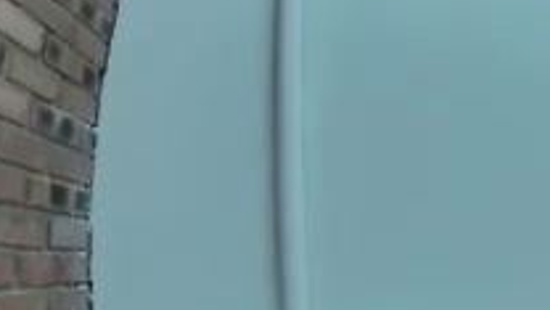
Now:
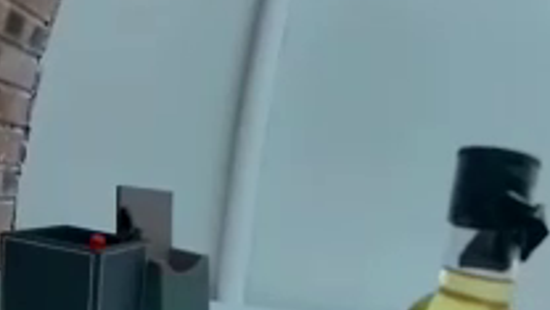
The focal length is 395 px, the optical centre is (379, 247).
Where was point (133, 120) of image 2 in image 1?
[183, 262]
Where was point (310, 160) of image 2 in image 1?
[350, 266]
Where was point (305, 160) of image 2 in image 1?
[345, 267]
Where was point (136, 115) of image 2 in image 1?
[185, 257]
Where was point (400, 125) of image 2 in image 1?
[425, 215]
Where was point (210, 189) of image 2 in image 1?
out of view
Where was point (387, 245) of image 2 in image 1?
out of view
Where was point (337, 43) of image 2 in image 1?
[350, 153]
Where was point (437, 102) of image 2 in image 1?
[455, 184]
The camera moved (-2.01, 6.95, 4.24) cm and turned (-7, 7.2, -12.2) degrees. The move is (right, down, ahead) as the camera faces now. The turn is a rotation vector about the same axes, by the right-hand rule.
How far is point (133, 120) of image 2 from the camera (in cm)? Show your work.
Same point in image 1: (183, 262)
Lens distortion: too large to triangulate
Estimated depth ≈ 54.4 cm
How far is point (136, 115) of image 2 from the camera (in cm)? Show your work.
Same point in image 1: (185, 257)
Lens distortion: too large to triangulate
Estimated depth ≈ 54.3 cm
